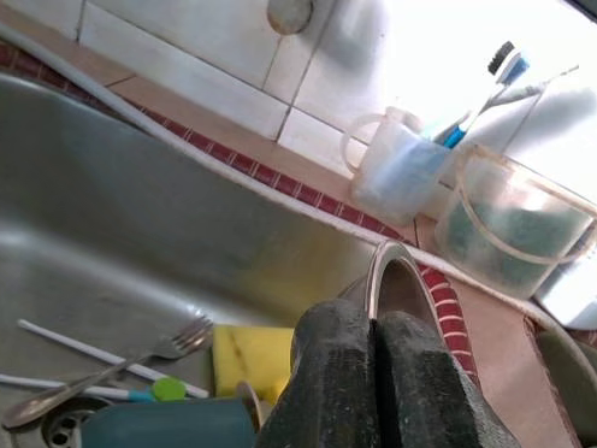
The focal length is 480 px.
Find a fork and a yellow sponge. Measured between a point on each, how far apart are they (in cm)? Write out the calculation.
Fork: pixel (169, 348), depth ≈ 41.1 cm
Yellow sponge: pixel (249, 354), depth ≈ 40.6 cm
Difference across the image ≈ 7.0 cm
Depth difference = 41.1 - 40.6 = 0.5 cm
Total distance = √(difference across the image² + depth difference²) = √(7.0² + 0.5²) = 7.0 cm
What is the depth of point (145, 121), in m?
0.362
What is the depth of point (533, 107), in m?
0.422
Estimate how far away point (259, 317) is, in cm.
44.8
